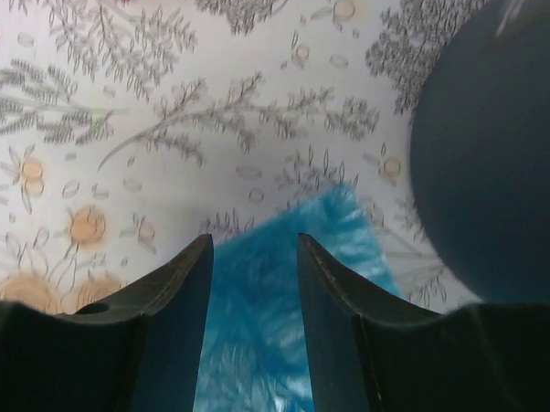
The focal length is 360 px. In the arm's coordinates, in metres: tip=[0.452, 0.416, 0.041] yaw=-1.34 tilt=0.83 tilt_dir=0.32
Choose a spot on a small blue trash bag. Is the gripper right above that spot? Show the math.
Small blue trash bag: at (254, 364)
Going straight down, the gripper lands at: (259, 236)
Offset right in the picture ≈ -0.002 m
Offset up in the picture ≈ -0.062 m
Picture right, in the arm's axes = (cos(yaw), sin(yaw)) = (cos(-1.34), sin(-1.34)) = (0.229, -0.973)
Picture up, in the arm's axes = (-sin(yaw), cos(yaw)) = (0.973, 0.229)
Move = offset right × picture right + offset up × picture up = -0.002 × (0.229, -0.973) + (-0.062) × (0.973, 0.229) = (-0.061, -0.012) m
New position = tip + move = (0.452, 0.416) + (-0.061, -0.012) = (0.391, 0.404) m
Length of the move = √((-0.061)² + (-0.012)²) = 0.062 m
Lined up (within 0.02 m)? 0.062 ≥ 0.02, so no
